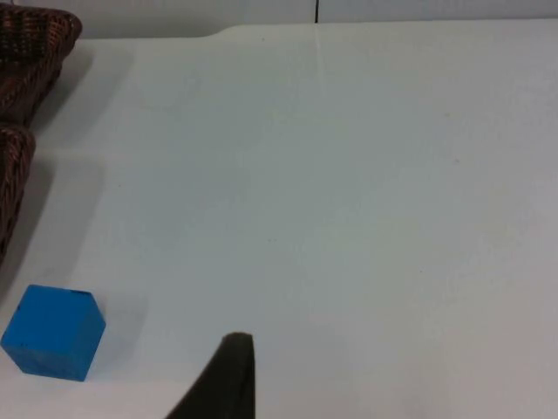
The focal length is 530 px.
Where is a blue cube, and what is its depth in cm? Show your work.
Pixel: (51, 338)
Edges: (46, 375), (60, 289)
Apparent span = sqrt((60 - 46)^2 + (375 - 289)^2) = 87 px
Actual span ≈ 6.5 cm
Depth = focal length * actual span / apparent span = 530 * 6.5 / 87 = 39.6 cm
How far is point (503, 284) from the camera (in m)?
0.46
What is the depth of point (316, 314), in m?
0.44
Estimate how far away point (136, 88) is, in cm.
63.4
